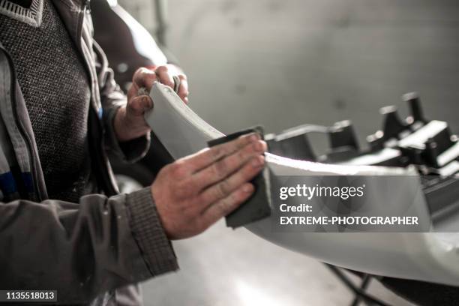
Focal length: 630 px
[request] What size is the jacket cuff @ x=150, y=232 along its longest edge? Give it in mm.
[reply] 113 millimeters
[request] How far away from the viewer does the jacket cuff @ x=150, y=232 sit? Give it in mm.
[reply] 813 millimeters
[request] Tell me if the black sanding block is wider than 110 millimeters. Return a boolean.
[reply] false
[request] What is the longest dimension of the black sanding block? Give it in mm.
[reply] 114 millimeters
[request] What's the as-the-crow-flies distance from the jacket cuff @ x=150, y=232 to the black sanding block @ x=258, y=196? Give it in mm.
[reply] 150 millimeters
